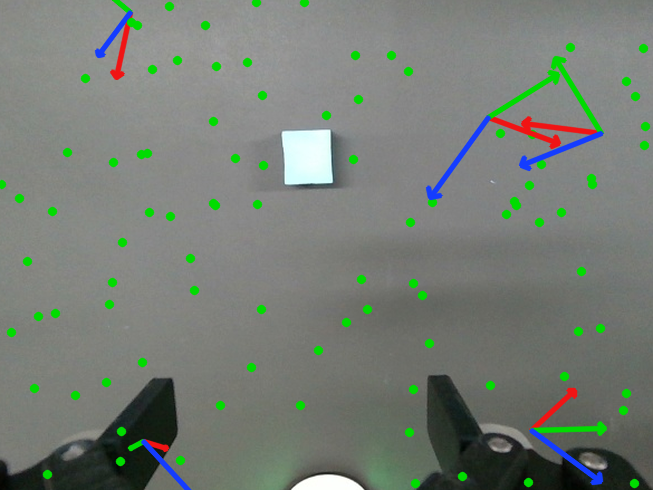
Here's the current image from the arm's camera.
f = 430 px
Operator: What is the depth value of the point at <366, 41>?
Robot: about 20.6 in
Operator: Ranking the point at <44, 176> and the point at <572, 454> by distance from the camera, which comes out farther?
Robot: the point at <44, 176>
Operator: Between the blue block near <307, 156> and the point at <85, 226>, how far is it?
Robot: about 12.7 in
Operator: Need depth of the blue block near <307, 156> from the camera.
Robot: about 19.8 in
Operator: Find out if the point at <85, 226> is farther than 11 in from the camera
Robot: yes
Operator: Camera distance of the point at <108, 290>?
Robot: about 23.9 in
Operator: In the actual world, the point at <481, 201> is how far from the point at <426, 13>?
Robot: about 9.6 in
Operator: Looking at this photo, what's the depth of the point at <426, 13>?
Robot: about 20.2 in
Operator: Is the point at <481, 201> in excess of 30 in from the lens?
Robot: no
